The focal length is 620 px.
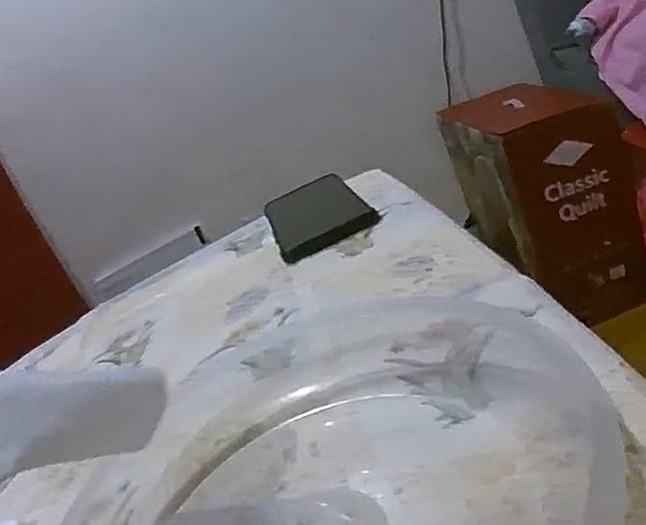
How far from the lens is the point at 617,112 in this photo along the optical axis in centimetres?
125.4

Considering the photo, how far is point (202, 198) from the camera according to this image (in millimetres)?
1875

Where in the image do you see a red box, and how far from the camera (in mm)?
(562, 201), 1299 mm

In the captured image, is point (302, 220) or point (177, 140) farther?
point (177, 140)

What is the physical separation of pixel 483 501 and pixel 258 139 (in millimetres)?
1692

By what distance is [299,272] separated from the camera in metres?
0.445

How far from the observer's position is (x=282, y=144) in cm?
181.6

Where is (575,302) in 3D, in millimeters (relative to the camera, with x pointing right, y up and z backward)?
(591, -78, -1369)

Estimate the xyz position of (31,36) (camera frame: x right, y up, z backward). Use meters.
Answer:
(-0.899, 0.738, -1.668)

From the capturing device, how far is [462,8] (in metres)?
1.672

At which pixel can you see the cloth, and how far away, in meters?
(14, 427), 0.162 meters

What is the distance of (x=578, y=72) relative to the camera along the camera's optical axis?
4.819ft

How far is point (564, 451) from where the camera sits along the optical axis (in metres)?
0.201

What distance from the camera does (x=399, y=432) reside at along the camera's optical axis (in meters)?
0.250

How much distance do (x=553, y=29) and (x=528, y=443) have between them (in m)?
1.635

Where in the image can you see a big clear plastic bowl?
(416, 378)

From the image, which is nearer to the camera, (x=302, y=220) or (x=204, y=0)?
(x=302, y=220)

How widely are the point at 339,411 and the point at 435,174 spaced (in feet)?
5.335

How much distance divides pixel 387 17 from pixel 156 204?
873mm

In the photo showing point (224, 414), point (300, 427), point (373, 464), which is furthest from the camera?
point (224, 414)
